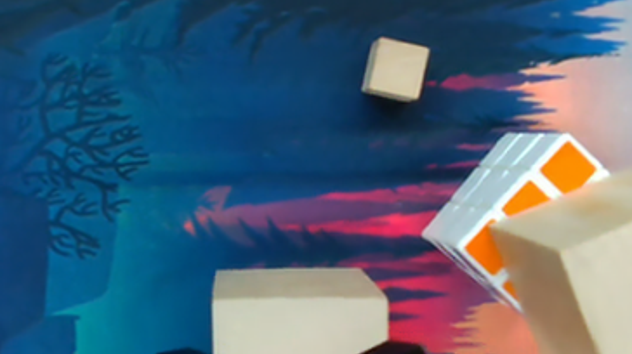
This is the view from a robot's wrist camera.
A gripper closing on the tiny cube at x=398, y=58 needs an opening of about 0.9 in.
The block at x=297, y=316 sits 10.2 in from the camera.
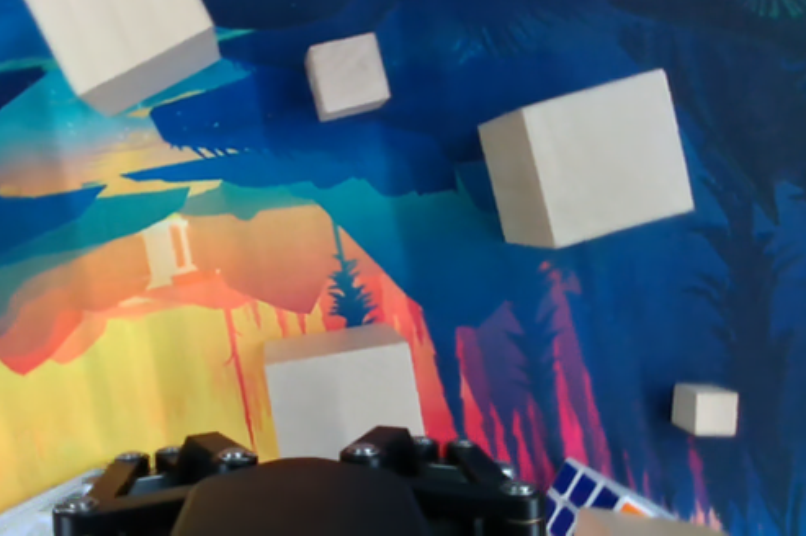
A gripper closing on the block at x=586, y=162 needs an opening of about 3.1 in.
The tiny cube at x=342, y=61 sits 12.5 in from the camera.
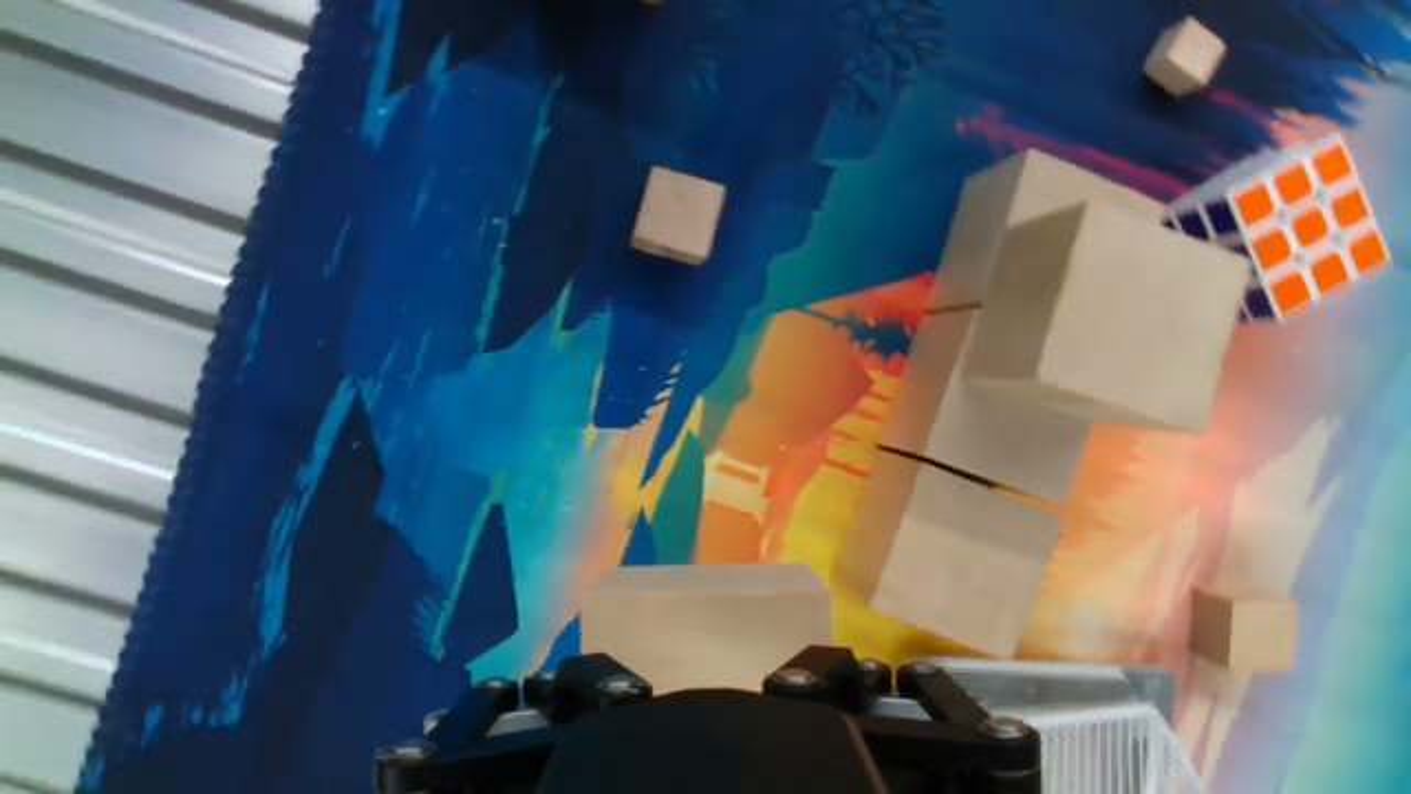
The block at x=684, y=199 sits 15.2 in from the camera.
